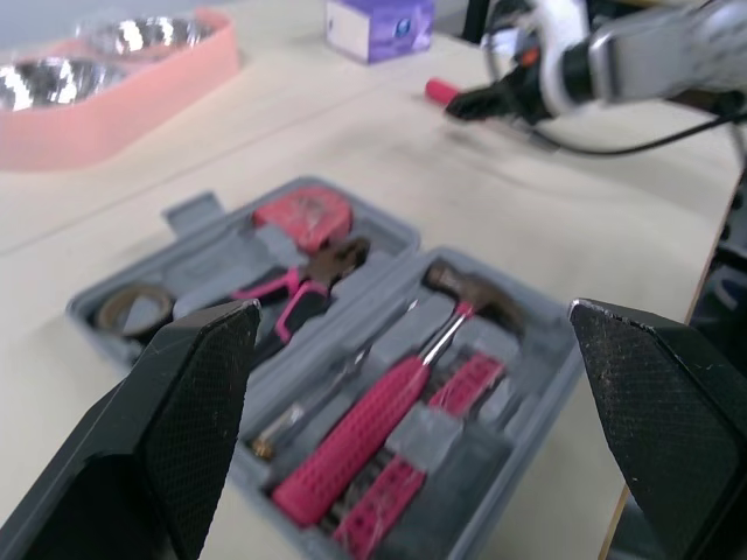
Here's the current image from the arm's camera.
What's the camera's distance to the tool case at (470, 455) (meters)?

0.213 meters.

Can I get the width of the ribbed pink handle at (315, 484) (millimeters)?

21 millimeters.

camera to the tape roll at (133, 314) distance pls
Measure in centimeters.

26.0 centimeters.

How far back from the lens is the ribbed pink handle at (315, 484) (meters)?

0.194 meters.

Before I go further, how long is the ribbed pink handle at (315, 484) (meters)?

0.100 meters.

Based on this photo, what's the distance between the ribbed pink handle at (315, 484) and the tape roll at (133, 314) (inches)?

5.8 inches.

